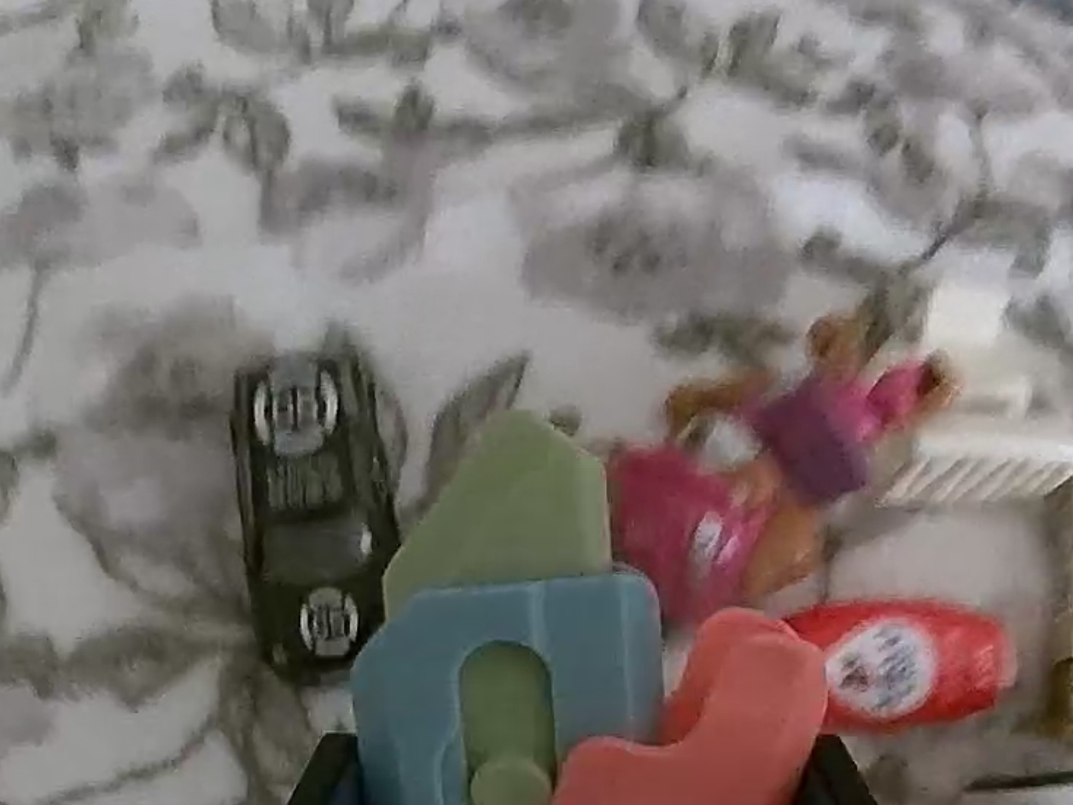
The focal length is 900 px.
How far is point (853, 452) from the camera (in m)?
0.18
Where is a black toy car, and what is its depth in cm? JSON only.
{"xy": [308, 531], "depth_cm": 16.8}
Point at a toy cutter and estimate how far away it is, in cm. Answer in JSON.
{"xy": [505, 721], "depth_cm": 10.5}
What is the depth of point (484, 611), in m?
0.10
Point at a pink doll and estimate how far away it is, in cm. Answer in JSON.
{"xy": [722, 502], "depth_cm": 16.5}
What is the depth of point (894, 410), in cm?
17.9
